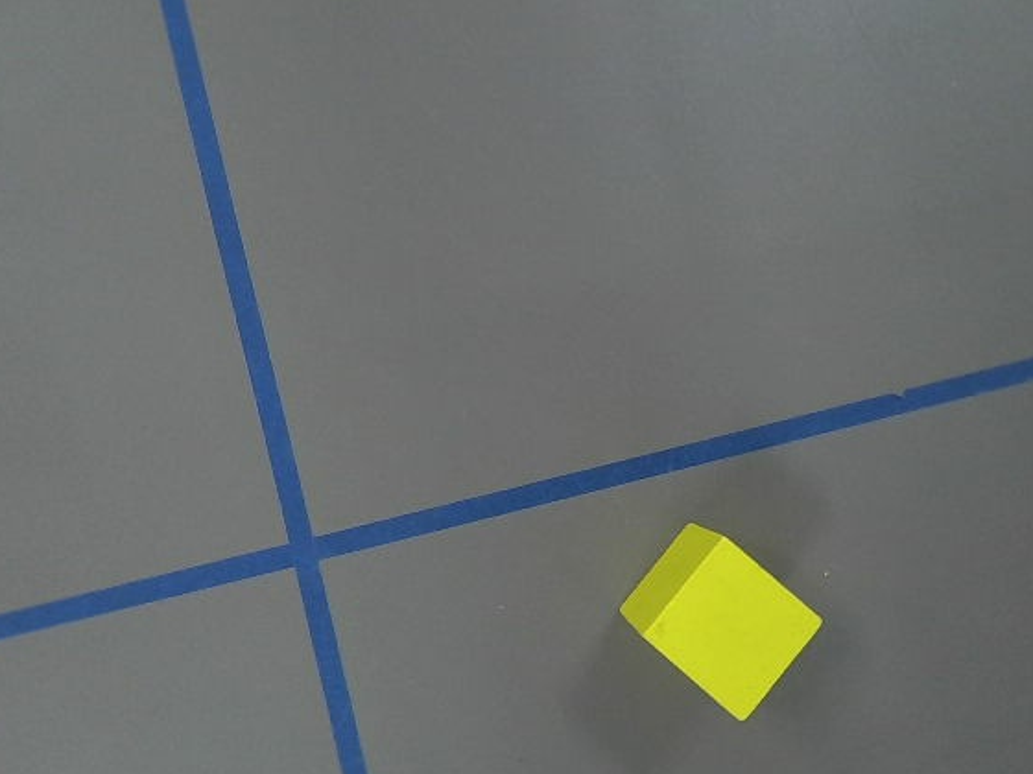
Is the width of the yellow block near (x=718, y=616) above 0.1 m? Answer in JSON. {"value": false}
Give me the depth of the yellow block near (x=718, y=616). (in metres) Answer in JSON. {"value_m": 0.321}
